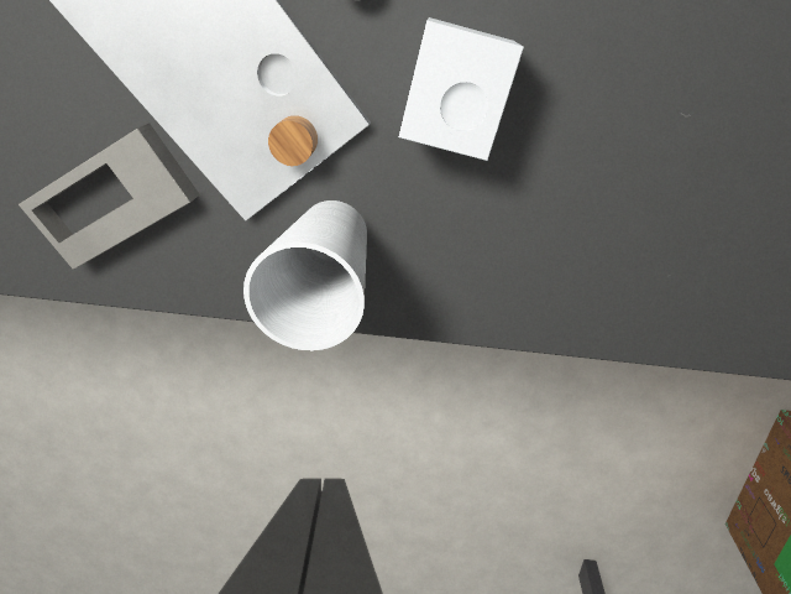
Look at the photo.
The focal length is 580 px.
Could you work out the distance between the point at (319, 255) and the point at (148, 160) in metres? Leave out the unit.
0.131
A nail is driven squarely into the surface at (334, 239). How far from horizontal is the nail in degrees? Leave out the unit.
6
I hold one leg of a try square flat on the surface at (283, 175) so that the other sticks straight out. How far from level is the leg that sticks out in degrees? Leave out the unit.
90
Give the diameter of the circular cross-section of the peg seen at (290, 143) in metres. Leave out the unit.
0.028
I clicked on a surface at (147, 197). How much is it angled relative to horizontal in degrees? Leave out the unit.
0
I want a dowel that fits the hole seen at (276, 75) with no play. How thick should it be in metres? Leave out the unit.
0.025
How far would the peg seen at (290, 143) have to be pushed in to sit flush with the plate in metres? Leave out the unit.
0.018
